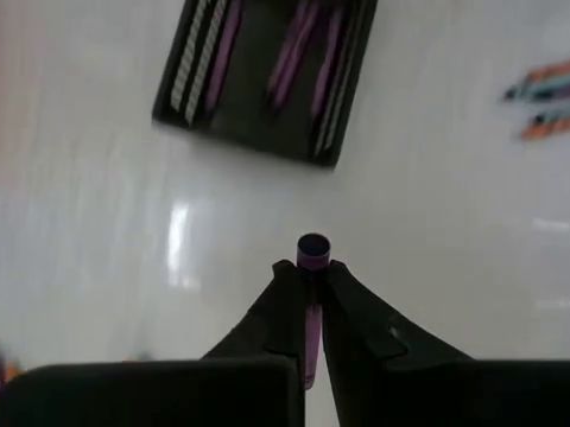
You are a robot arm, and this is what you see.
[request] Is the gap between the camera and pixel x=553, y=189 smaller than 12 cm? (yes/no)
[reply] no
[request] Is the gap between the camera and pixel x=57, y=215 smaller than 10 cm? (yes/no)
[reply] no
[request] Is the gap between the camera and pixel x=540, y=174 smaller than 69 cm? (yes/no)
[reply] yes
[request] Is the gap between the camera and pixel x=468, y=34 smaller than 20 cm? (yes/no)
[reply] no
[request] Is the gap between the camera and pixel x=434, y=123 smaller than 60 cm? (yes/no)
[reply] yes
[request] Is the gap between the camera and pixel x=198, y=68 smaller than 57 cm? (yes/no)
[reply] yes
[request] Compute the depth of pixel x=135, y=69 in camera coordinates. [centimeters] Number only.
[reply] 27.9
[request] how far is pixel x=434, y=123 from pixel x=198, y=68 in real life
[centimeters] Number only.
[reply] 17.4
